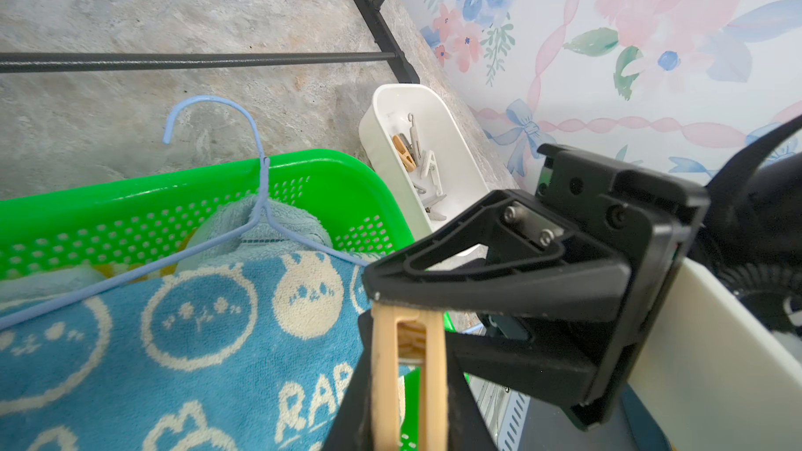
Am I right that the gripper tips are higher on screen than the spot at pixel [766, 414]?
Yes

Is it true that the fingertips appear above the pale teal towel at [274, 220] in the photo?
No

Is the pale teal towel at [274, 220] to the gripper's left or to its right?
Left

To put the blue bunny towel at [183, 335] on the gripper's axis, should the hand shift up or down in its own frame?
Down

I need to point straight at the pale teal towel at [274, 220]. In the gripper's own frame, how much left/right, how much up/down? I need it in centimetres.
9.9 centimetres left, 2.2 centimetres down

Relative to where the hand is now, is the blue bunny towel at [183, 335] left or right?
Left

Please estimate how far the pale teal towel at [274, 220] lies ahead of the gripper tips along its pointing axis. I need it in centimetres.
11.3 centimetres

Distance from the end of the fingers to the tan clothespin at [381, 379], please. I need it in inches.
1.1 inches

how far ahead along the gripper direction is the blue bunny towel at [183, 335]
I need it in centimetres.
3.9 centimetres

